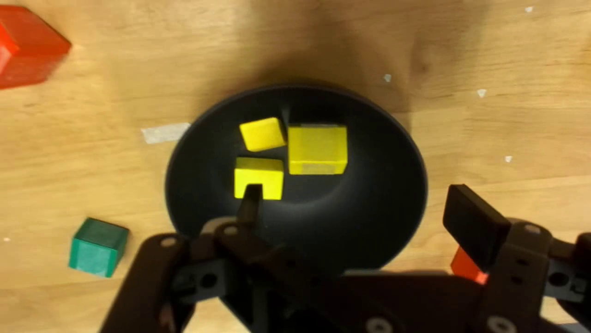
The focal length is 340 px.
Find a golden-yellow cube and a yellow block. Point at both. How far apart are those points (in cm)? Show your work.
Golden-yellow cube: at (316, 142), depth: about 23.0 cm
Yellow block: at (257, 170), depth: about 25.6 cm
Offset in the image plane: about 4.7 cm
Depth offset = 25.6 - 23.0 = 2.6 cm
Straight-line distance = sqrt(offset in the image plane^2 + depth offset^2) = sqrt(4.7^2 + 2.6^2) = 5.4 cm
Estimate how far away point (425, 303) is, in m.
0.09
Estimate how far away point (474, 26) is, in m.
0.23
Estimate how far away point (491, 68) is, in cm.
24.4
